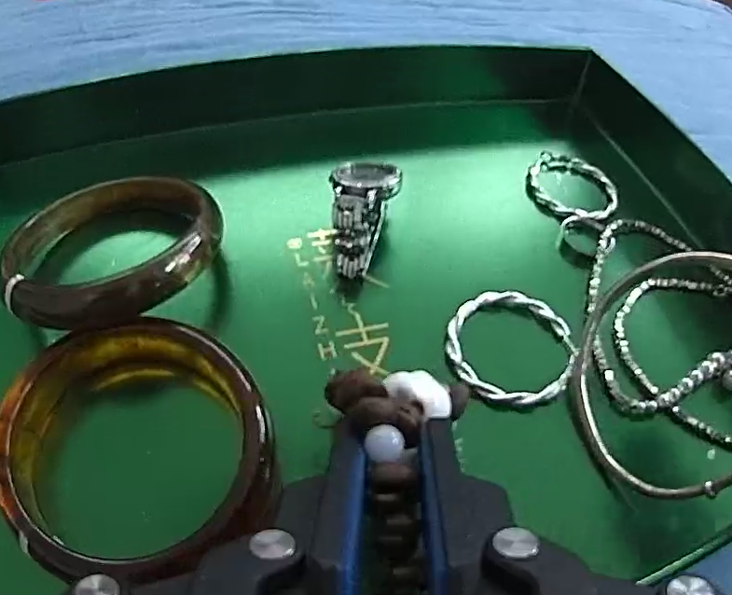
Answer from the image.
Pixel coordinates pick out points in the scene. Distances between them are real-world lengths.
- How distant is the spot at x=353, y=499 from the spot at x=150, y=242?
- 130mm or so.
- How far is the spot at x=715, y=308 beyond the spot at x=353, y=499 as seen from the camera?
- Roughly 90mm.
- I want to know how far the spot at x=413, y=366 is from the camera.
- About 162mm.
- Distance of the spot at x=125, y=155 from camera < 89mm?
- Nope
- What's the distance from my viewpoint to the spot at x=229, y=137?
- The camera is 227mm from the spot at x=229, y=137.
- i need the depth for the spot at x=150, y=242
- Somewhere near 188mm.
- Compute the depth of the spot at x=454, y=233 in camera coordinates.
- That's 200mm.
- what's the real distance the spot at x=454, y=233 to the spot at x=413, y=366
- Best guess: 59mm.
